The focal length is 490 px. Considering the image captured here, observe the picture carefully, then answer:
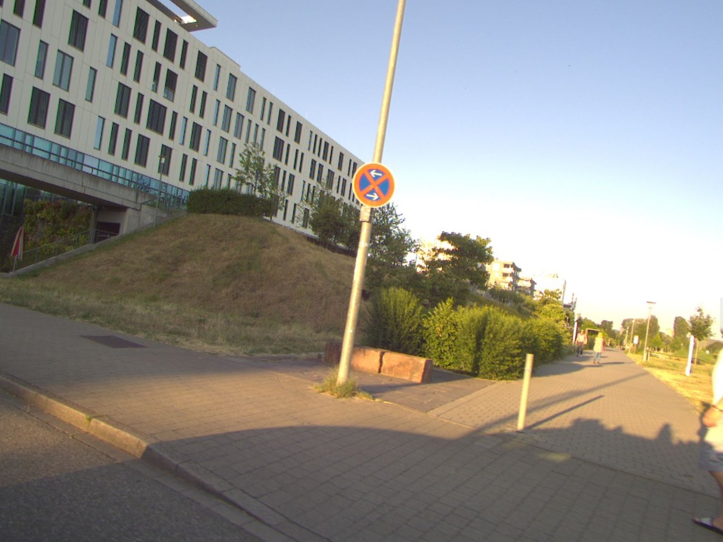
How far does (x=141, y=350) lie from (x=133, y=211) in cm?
2746

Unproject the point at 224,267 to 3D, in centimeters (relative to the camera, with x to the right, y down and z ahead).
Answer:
(-652, -15, 2332)

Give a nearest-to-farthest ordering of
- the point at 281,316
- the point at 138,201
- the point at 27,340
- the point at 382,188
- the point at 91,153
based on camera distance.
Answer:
the point at 382,188 < the point at 27,340 < the point at 281,316 < the point at 138,201 < the point at 91,153

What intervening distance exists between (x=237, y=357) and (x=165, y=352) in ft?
3.89

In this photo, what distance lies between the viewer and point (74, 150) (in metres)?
40.1

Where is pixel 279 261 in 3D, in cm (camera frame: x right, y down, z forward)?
(-402, -47, 2401)

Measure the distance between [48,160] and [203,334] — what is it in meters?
23.1

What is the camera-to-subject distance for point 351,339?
621 inches

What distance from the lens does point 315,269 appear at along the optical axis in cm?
2329

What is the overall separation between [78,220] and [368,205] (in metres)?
33.7

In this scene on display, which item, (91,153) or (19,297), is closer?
(19,297)

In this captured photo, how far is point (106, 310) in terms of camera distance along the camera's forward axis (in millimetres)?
12217

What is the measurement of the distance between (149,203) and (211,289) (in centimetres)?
2306

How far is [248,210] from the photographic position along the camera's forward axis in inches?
1203

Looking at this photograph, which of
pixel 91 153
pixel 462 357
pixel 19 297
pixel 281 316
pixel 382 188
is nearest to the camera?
pixel 382 188

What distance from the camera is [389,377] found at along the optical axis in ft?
28.5

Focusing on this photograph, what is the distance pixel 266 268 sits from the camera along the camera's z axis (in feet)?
75.9

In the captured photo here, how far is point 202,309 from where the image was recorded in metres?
19.1

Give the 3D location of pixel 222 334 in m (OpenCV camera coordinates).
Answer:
(-2.96, 1.31, 10.35)

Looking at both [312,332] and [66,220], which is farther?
[66,220]

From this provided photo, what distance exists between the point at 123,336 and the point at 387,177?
5936 mm

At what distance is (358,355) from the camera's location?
9.35 meters

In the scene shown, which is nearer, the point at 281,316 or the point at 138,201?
the point at 281,316
